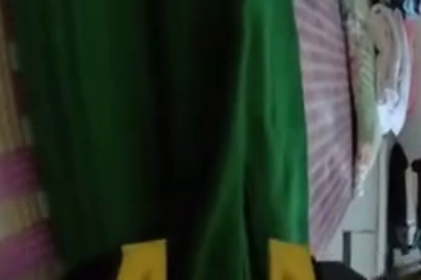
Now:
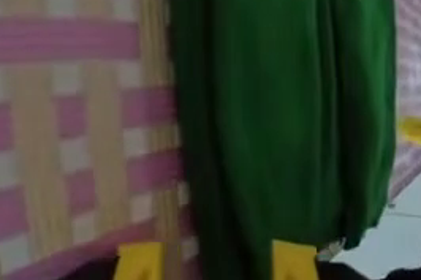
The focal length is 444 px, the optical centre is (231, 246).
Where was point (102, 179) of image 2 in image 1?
out of view
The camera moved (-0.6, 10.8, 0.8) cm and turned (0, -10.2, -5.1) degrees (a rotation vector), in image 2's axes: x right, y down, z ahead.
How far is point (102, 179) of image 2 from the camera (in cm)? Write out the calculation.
Same point in image 1: out of view, so can't triangulate
Depth ≈ 12.8 cm
